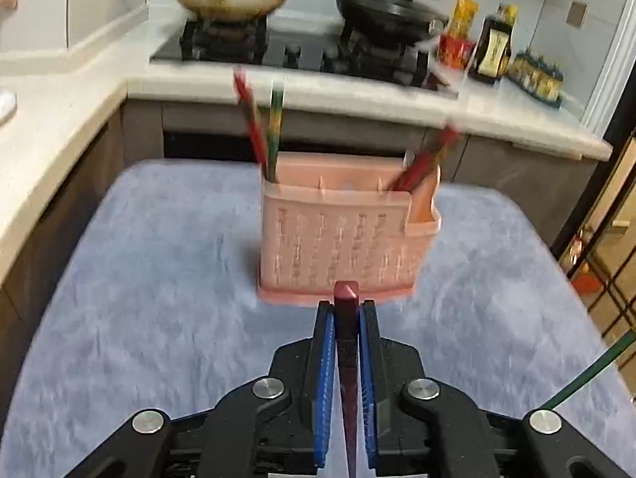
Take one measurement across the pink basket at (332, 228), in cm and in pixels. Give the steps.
True size ≈ 17.8 cm
Edge pixels: (262, 227), (435, 234)
Size in pixels = √((435 − 262)² + (234 − 227)²) = 173 px
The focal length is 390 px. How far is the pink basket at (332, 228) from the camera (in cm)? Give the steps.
Distance = focal length × true size ÷ size in pixels = 390 × 17.8 ÷ 173 = 40.1 cm
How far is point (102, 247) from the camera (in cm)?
41.9
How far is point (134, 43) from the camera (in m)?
0.85
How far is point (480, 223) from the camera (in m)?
0.61
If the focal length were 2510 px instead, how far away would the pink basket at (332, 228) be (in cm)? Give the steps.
Distance = focal length × true size ÷ size in pixels = 2510 × 17.8 ÷ 173 = 258.3 cm
